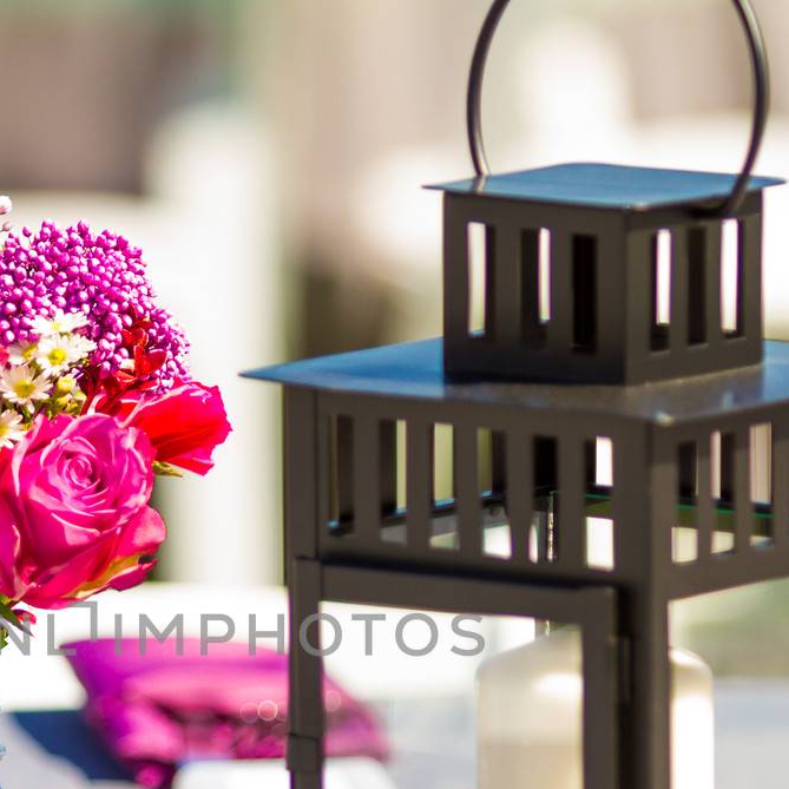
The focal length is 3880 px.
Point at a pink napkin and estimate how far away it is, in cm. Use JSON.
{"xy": [202, 707], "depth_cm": 162.2}
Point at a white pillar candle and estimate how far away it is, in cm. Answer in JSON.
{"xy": [557, 773], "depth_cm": 101.8}
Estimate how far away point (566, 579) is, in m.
1.01
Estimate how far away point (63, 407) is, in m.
1.09
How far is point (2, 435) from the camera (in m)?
1.07
